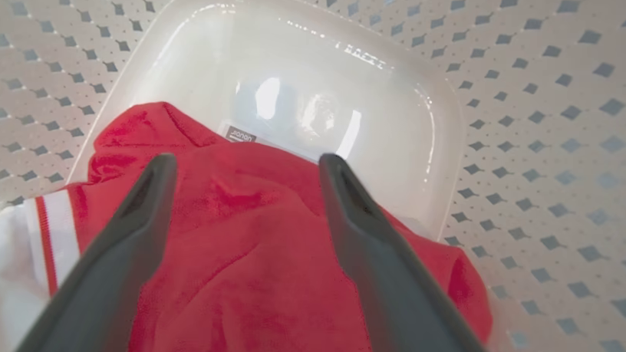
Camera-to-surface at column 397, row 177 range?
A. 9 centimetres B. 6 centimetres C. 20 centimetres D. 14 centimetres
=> C
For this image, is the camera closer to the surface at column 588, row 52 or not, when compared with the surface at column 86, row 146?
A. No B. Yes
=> B
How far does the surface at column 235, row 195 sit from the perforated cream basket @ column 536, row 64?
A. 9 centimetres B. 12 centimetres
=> B
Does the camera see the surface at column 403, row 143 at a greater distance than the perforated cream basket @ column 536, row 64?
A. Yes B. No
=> A
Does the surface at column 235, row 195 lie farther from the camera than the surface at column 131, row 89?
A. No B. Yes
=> A
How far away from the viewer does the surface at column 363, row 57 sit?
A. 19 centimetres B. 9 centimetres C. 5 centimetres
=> A
